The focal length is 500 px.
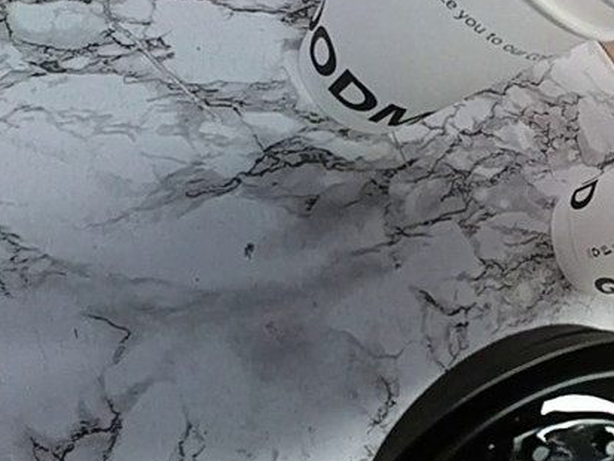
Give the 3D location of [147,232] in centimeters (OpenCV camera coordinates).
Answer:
(-5.4, 0.0, 16.4)

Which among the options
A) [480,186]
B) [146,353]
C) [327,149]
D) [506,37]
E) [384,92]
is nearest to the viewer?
[506,37]

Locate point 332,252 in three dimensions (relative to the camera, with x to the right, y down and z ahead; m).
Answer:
(0.010, 0.008, 0.191)

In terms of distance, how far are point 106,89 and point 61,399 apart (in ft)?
0.348

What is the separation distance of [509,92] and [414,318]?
151mm

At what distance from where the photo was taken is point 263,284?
0.580ft

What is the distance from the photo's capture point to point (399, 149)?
0.218 meters

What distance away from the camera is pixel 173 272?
0.164 meters

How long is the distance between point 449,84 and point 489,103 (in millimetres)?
110

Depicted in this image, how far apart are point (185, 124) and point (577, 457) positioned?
16.1 cm

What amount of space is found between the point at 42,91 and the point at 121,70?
30 mm

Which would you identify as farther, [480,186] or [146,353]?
[480,186]

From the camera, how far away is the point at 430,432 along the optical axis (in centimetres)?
7.4

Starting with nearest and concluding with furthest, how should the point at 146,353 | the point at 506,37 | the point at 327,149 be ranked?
the point at 506,37
the point at 146,353
the point at 327,149

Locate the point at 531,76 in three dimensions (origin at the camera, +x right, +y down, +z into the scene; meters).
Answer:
(0.136, -0.097, 0.280)

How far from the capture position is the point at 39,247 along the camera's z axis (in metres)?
0.148

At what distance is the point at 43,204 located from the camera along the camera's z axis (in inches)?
5.95

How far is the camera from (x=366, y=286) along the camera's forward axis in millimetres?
193

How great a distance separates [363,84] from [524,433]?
13.3 centimetres

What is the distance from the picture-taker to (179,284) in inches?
6.46

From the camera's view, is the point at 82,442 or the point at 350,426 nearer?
the point at 82,442

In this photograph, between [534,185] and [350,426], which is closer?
[350,426]

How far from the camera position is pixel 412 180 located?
21.7 centimetres
